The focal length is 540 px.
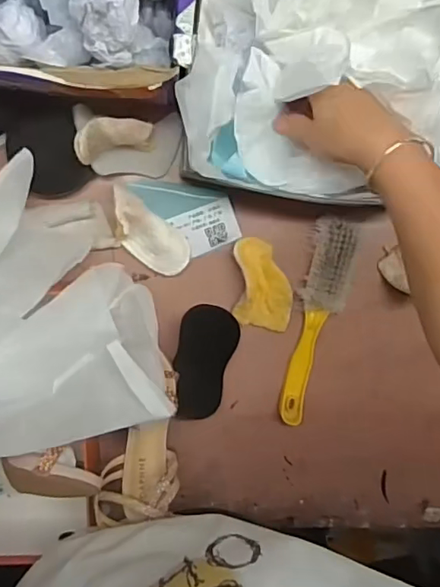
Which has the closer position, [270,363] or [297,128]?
[297,128]

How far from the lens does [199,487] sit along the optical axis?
2.067 feet

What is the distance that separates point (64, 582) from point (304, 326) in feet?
1.15

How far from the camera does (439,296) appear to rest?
1.319 feet

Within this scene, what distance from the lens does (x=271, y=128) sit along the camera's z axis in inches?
20.96

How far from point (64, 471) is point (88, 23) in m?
0.39

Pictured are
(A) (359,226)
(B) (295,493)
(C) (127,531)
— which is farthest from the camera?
(B) (295,493)

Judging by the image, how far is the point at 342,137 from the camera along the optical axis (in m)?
0.47

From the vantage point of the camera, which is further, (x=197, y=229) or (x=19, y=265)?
(x=197, y=229)

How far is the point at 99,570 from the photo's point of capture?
0.41m

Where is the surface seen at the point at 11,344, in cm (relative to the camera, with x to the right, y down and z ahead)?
(-18.0, 4.4, 45.2)

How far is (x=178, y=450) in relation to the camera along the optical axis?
0.62 meters

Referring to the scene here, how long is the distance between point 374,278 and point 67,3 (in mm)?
414

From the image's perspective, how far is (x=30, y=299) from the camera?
1.576 ft

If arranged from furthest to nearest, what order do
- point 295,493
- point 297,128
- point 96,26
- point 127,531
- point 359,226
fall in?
point 295,493 > point 359,226 > point 297,128 > point 127,531 > point 96,26

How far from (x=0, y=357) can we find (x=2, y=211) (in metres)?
0.13

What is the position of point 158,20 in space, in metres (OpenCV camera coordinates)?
(-0.056, -0.244, 0.483)

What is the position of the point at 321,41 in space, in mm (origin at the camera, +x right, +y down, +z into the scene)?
(85, -214, 470)

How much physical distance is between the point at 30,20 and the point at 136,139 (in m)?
0.14

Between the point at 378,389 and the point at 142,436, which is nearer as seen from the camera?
the point at 142,436

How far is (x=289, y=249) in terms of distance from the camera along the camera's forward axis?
603mm

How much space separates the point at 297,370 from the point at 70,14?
423 mm

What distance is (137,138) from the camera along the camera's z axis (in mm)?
530
